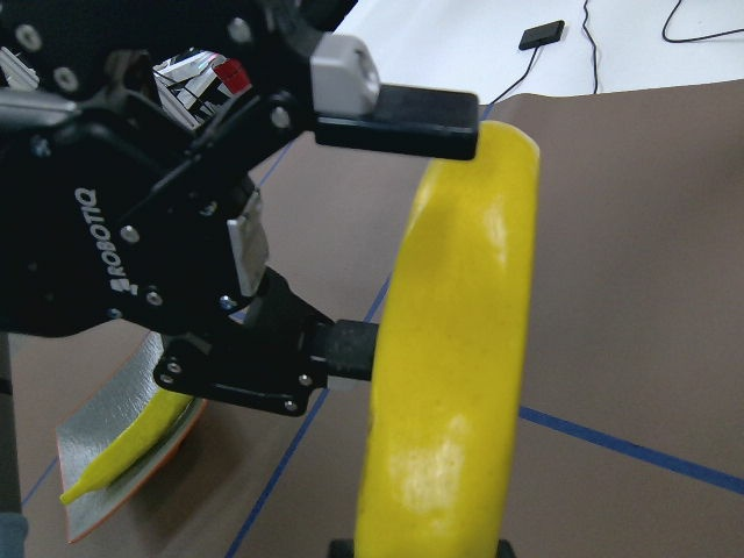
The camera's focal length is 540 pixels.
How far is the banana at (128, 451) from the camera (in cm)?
61.2
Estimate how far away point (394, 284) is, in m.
0.146
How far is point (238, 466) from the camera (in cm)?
58.4
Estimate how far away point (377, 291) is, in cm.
63.7
